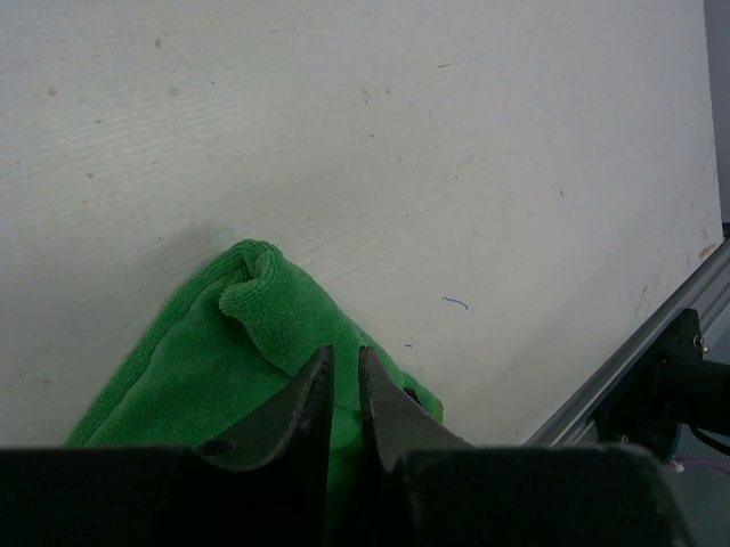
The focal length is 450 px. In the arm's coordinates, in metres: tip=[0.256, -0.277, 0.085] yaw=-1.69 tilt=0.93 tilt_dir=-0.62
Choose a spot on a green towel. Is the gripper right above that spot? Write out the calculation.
Green towel: at (246, 321)
Going straight down, the gripper lands at: (288, 328)
Error right in the picture ≈ -0.017 m
Error up in the picture ≈ 0.003 m
Picture right, in the arm's axes = (cos(yaw), sin(yaw)) = (cos(-1.69), sin(-1.69)) = (-0.119, -0.993)
Picture up, in the arm's axes = (-sin(yaw), cos(yaw)) = (0.993, -0.119)
Move = error right * picture right + error up * picture up = -0.017 * (-0.119, -0.993) + 0.003 * (0.993, -0.119) = (0.005, 0.017) m
Goal = tip + move = (0.256, -0.277) + (0.005, 0.017) = (0.261, -0.260) m
Distance to move = sqrt(0.005^2 + 0.017^2) = 0.018 m
Lined up (within 0.02 m)? 0.018 < 0.02, so yes
